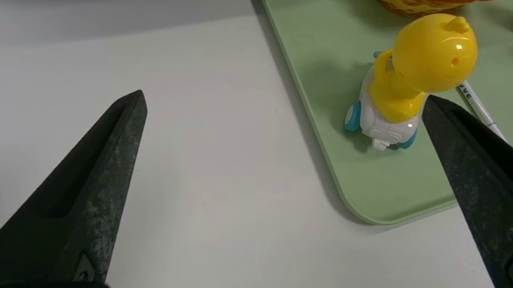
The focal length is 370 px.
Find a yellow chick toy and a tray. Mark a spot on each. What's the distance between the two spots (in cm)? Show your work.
Yellow chick toy: pixel (421, 68), depth ≈ 24.3 cm
Tray: pixel (333, 23), depth ≈ 37.9 cm
Difference across the image ≈ 6.9 cm
Depth difference = 37.9 - 24.3 = 13.6 cm
Distance = √(difference across the image² + depth difference²) = √(6.9² + 13.6²) = 15.3 cm
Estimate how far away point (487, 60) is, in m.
0.391
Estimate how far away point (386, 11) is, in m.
0.399
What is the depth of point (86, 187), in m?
0.080
